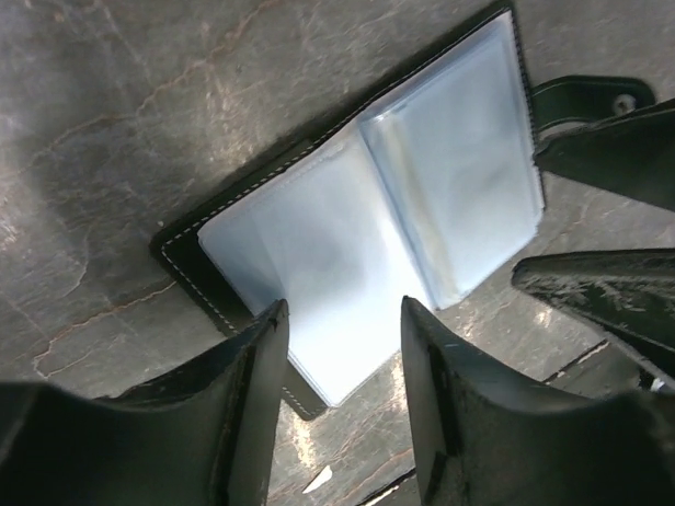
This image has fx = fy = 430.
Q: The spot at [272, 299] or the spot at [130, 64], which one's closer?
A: The spot at [130, 64].
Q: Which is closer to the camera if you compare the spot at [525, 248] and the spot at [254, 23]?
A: The spot at [254, 23].
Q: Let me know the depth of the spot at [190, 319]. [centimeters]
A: Roughly 14.2 cm.
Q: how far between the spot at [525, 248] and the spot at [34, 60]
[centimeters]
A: Roughly 21.5 cm.
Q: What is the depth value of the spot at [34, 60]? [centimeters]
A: Roughly 10.0 cm.
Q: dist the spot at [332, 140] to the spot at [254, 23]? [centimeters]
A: Roughly 4.0 cm.
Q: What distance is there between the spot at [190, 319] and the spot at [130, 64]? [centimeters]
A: Roughly 7.7 cm.
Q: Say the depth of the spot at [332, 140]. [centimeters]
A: Roughly 13.8 cm.
